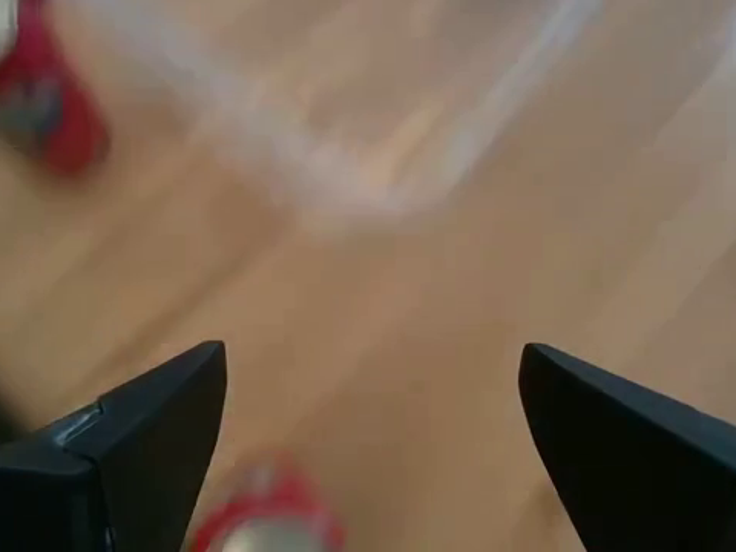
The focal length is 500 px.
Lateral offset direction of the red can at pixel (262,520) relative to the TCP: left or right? left
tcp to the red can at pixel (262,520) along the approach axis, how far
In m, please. 0.136
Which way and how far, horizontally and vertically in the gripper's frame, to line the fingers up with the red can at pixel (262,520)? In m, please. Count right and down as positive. [-0.041, 0.183]
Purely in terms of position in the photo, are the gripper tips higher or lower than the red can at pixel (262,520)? higher
